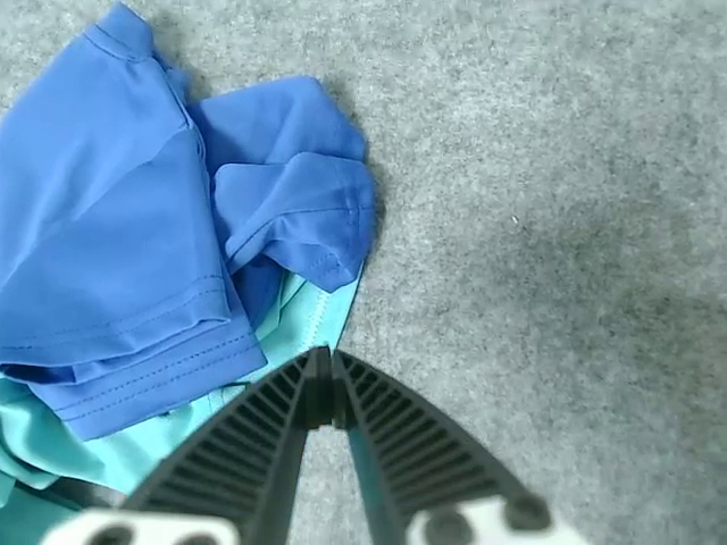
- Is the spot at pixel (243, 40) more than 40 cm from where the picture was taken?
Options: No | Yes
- No
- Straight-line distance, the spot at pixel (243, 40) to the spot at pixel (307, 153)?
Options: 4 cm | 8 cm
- 8 cm
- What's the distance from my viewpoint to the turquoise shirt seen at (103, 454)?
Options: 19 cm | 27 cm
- 19 cm
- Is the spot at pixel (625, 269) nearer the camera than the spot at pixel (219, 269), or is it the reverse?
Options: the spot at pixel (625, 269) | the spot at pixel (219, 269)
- the spot at pixel (219, 269)
